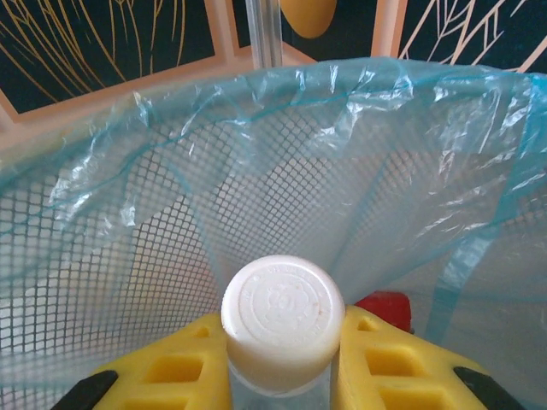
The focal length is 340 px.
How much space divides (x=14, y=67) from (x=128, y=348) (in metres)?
0.496

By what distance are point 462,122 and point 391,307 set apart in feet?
0.309

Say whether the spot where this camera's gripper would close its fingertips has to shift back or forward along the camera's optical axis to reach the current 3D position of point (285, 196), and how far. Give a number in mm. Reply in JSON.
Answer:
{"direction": "forward", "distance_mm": 39}

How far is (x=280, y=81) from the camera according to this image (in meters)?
0.113

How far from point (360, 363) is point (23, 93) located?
579mm

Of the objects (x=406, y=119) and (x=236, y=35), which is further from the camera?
(x=236, y=35)

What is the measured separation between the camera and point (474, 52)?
290 millimetres

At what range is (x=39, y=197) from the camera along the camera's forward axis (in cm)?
9.7

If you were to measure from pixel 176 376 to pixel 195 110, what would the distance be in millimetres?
78

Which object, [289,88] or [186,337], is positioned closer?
[186,337]

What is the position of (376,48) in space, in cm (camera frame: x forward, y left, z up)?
(38.9, -12.0, 18.6)

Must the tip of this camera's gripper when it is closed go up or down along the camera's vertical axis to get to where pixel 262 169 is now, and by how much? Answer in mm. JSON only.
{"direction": "up", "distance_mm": 48}

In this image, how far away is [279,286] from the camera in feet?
0.278

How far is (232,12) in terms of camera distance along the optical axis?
0.536 m

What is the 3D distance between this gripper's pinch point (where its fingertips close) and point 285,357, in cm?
1.8

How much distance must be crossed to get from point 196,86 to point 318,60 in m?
0.439

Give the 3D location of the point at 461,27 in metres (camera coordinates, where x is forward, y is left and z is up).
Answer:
(0.291, -0.164, 0.157)

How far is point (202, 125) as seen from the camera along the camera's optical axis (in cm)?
11.1

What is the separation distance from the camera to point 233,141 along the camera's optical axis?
0.113 meters

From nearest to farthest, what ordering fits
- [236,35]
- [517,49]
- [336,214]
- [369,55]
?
[336,214] < [517,49] < [369,55] < [236,35]

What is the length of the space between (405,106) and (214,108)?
62mm

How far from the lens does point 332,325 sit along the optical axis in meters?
0.080

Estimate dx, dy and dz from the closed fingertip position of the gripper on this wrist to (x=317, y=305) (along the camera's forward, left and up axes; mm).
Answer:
(-12, -9, 11)

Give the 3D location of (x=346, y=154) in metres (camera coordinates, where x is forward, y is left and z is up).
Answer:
(0.123, -0.027, 0.020)

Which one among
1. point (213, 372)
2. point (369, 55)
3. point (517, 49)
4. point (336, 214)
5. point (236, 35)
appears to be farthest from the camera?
point (236, 35)

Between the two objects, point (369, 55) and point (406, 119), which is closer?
point (406, 119)

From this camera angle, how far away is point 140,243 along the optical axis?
11.8 centimetres
